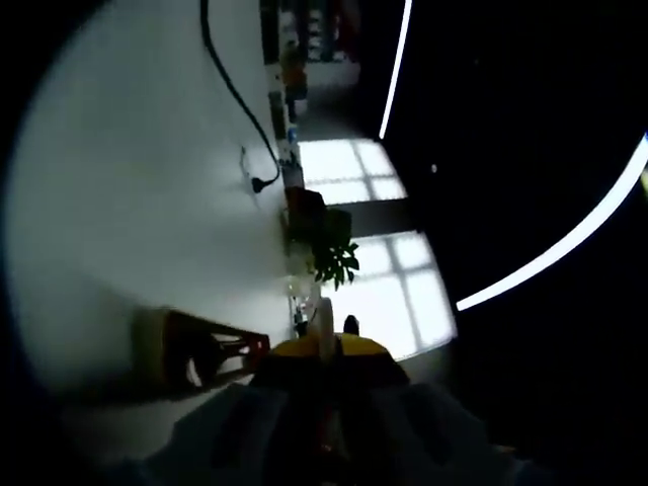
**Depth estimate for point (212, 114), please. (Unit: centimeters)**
Maybe 27.0 centimeters.

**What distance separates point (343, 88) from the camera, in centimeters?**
It's 410.9 centimeters away.

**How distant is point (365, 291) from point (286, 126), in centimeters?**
~268.8 centimeters

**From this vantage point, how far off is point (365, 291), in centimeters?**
It's 275.6 centimeters away.

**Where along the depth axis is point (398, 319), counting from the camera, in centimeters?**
261.8 centimeters from the camera.

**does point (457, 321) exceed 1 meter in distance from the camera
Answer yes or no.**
Yes.

